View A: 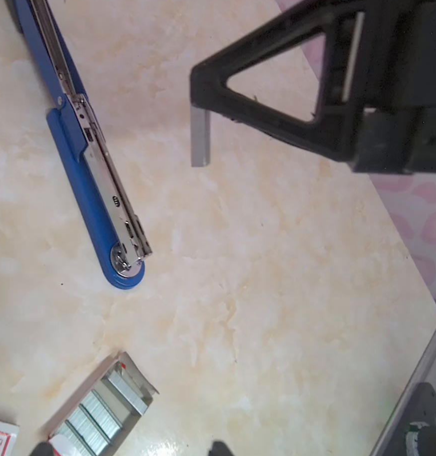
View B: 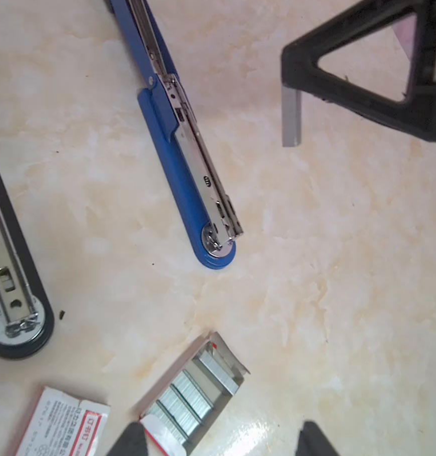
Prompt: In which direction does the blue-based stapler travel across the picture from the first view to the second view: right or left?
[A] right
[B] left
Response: A

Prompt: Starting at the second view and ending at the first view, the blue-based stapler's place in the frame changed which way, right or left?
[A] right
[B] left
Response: B

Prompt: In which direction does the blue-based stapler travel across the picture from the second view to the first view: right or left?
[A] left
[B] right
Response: A

